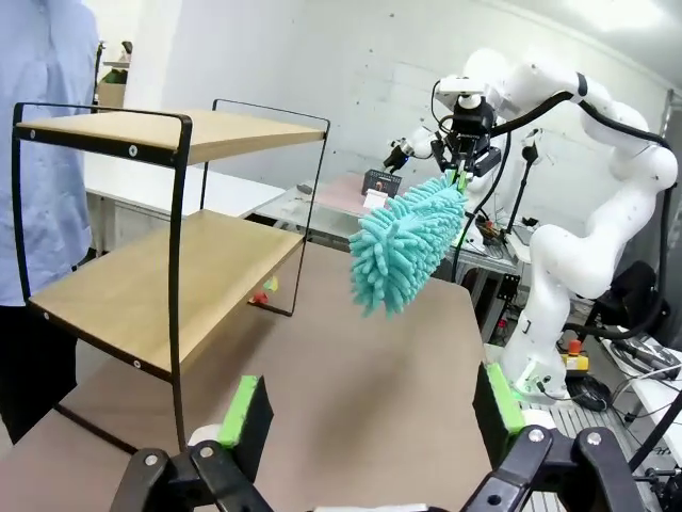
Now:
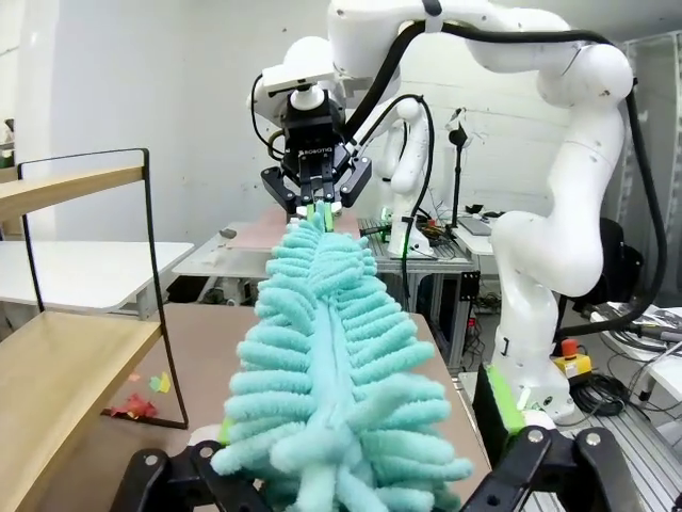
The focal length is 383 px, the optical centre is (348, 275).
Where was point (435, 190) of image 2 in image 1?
[499, 196]
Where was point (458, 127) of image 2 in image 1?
[532, 145]
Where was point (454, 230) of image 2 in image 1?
[507, 236]
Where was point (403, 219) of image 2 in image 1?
[466, 213]
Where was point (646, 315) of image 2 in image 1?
[646, 345]
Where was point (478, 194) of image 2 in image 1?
[537, 210]
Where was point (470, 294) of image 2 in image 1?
[507, 294]
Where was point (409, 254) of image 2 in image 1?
[464, 245]
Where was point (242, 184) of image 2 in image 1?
[323, 147]
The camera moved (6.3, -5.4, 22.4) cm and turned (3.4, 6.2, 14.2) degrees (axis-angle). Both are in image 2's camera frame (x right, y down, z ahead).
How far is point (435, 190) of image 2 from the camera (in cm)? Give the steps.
Same point in image 1: (499, 196)
Lens distortion: too large to triangulate
Depth ≈ 252.3 cm
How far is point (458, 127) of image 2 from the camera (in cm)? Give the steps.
Same point in image 1: (532, 145)
Lens distortion: too large to triangulate
Depth ≈ 191.9 cm
